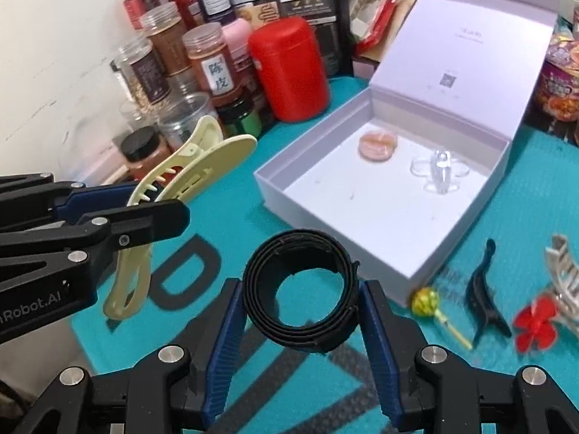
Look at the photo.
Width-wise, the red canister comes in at ten centimetres.
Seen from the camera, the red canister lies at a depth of forty-six centimetres.
